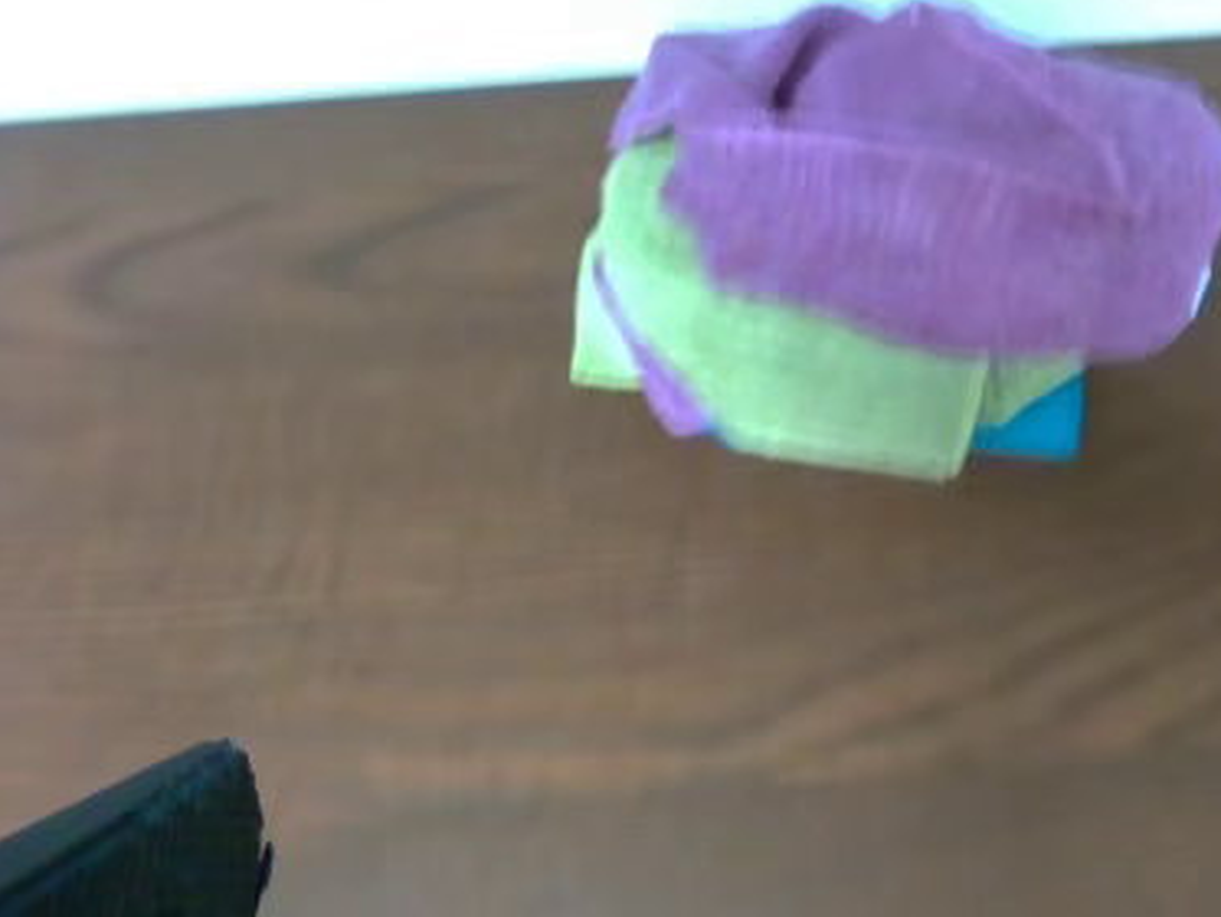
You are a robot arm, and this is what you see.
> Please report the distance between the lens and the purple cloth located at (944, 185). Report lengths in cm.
32.5 cm
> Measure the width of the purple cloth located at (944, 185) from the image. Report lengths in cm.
10.6 cm
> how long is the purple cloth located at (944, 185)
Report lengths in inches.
7.9 in
